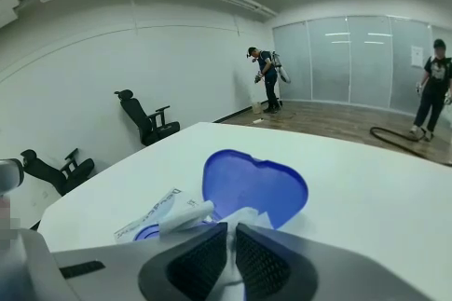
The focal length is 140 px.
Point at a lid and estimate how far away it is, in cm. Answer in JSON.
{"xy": [253, 184], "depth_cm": 13.2}
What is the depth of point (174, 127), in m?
1.94
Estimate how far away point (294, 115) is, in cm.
270.4
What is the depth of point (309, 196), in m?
0.15
